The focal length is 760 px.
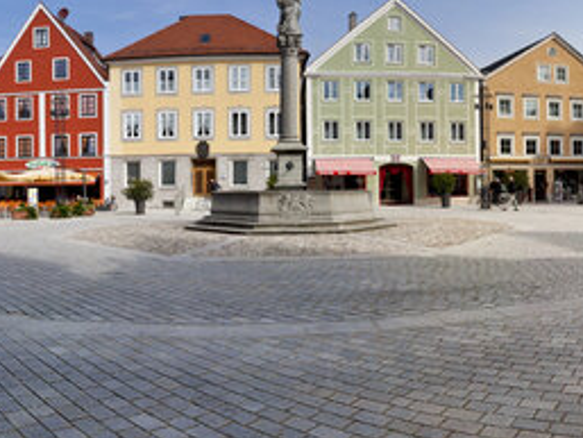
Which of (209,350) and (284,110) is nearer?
(209,350)

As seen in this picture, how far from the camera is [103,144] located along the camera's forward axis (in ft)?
166

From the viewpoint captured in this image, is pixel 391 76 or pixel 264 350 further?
pixel 391 76

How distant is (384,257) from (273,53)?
37492 mm

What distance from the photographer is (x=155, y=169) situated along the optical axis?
165 ft

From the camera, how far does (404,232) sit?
798 inches

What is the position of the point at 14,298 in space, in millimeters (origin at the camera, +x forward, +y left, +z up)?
(9701, 3572, -1019)

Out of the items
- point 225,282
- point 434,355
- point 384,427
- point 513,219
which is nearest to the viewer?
point 384,427

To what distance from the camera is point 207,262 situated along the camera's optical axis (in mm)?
13990

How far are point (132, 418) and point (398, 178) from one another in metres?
48.9

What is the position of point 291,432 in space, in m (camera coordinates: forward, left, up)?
(4.41, 0.01, -1.22)

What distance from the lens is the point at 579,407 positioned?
4.85 m

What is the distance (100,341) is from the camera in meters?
7.02

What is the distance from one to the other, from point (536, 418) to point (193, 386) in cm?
229

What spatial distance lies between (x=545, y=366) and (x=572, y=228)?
722 inches

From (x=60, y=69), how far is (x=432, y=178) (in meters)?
26.1

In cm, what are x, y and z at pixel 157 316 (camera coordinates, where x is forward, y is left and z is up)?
(832, 148, -107)

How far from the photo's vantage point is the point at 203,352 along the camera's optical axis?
651 centimetres

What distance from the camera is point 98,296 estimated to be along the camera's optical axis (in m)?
9.83

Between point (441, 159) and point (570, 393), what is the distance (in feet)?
158

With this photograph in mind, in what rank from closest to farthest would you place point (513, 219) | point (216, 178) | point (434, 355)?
point (434, 355) < point (513, 219) < point (216, 178)

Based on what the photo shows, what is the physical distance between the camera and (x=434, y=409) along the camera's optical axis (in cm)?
482
